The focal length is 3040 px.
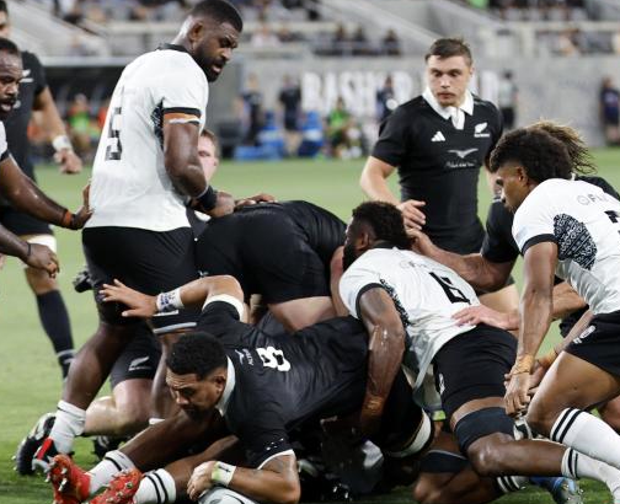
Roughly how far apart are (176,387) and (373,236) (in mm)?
2712

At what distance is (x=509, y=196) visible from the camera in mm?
12919

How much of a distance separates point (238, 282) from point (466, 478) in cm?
183

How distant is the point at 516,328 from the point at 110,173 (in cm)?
212

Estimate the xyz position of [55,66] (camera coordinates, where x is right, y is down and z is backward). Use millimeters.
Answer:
(-5618, -4095, -67305)

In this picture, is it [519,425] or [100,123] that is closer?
[519,425]

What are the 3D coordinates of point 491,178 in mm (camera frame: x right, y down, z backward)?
(909, -367, -15248)

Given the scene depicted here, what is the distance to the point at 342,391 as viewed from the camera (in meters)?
13.8

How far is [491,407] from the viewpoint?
1338cm

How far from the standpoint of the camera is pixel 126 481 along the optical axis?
12782mm

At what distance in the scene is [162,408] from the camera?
49.5 ft

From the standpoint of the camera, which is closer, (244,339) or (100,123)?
(244,339)

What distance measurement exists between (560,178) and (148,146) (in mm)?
2673

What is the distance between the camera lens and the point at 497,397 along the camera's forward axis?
1354 cm

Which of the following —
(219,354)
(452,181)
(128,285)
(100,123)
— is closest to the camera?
(219,354)

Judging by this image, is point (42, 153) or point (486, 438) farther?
point (42, 153)

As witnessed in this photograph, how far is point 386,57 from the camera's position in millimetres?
77092

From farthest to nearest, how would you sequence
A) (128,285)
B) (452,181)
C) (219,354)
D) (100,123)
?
(100,123), (452,181), (128,285), (219,354)

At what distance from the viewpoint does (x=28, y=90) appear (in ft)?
66.5

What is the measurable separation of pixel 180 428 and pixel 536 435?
1.78 m

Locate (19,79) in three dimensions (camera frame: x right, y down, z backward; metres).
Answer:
(-1.33, -0.79, -13.92)

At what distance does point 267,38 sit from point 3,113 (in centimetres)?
6449

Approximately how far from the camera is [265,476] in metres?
12.6
